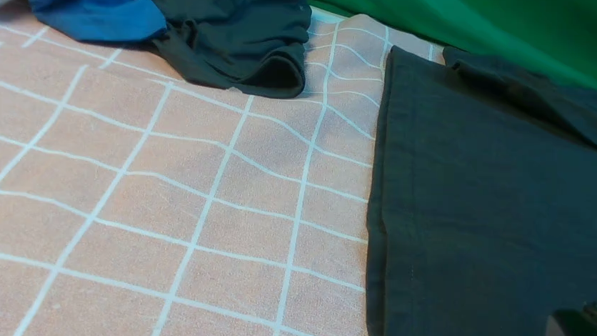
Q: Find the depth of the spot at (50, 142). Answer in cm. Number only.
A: 37.7
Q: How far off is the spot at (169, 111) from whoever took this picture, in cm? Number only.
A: 43.1
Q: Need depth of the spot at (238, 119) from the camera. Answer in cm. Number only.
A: 44.2
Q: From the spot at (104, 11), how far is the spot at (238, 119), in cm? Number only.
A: 13.9
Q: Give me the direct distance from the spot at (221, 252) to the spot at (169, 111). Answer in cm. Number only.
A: 13.5
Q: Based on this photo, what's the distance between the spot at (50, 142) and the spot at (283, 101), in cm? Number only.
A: 16.6
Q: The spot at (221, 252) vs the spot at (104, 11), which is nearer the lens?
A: spot at (221, 252)
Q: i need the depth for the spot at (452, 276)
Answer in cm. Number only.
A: 35.3
